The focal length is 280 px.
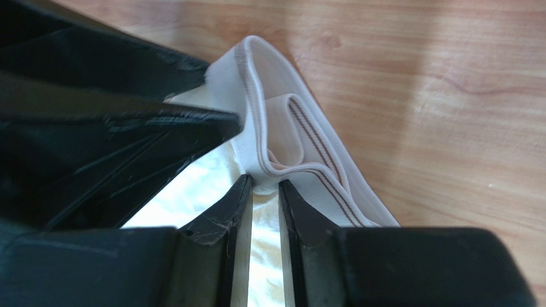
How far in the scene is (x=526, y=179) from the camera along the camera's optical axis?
0.114 meters

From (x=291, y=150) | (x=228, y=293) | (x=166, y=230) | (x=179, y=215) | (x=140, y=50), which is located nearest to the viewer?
(x=166, y=230)

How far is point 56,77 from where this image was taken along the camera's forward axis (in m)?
0.111

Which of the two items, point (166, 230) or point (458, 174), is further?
point (458, 174)

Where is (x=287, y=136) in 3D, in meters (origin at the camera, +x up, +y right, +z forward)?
(0.008, 0.009, 0.140)

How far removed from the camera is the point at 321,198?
143mm

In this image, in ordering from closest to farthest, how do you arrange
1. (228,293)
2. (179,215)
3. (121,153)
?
(228,293) → (121,153) → (179,215)

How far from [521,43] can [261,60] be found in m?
0.102

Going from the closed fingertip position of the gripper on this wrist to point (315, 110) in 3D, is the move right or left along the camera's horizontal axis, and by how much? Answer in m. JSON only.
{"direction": "right", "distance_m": 0.023}

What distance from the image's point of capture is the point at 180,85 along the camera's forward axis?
0.143 metres

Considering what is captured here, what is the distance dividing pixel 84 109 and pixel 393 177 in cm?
13.0

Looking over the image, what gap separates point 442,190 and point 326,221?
7.7 centimetres

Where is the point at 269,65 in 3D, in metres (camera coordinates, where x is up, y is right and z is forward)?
(0.042, 0.000, 0.135)

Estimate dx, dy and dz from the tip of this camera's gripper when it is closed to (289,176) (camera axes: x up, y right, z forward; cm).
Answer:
(0.5, 1.1, -1.2)

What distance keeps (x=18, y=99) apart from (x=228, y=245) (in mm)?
63

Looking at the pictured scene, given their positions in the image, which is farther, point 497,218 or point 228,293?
point 497,218

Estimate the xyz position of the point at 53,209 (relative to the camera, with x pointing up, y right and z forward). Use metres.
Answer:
(-0.019, -0.071, 0.089)

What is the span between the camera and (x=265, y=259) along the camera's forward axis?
193mm

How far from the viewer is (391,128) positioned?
0.127 m

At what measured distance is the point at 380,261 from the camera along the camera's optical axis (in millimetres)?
32

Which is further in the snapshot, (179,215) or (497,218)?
(179,215)

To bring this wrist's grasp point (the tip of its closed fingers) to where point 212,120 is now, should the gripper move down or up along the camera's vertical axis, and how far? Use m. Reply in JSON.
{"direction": "up", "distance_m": 0.030}

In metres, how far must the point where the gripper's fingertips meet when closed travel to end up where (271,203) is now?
0.022

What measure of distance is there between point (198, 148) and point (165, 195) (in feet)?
0.327

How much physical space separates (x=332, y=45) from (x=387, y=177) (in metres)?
0.069

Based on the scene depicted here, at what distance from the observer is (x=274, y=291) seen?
203 millimetres

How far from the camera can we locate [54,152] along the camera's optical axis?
84 millimetres
